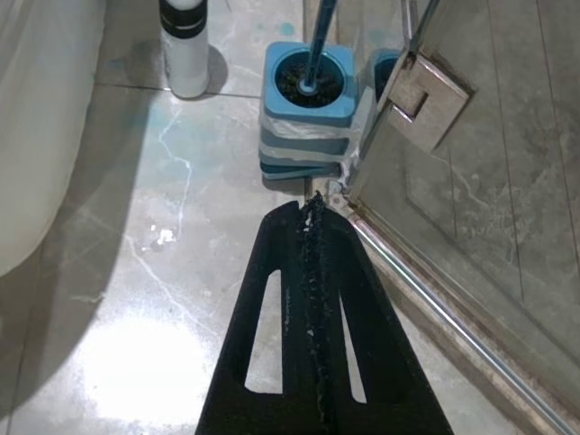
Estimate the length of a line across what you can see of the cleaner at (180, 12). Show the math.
Real size ≈ 5.3 cm
Endpoints: (160, 13), (206, 11)
Apparent size = √((206 - 160)² + (13 - 11)²) = 46 px
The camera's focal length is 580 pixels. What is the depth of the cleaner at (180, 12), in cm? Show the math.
Distance = focal length · real size / apparent size = 580 · 5.3 / 46 = 66.8 cm
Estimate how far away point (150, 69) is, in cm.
83.6
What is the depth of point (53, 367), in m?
0.689
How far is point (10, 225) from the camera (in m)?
0.658
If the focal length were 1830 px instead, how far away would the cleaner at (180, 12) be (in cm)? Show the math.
Distance = focal length · real size / apparent size = 1830 · 5.3 / 46 = 210.8 cm
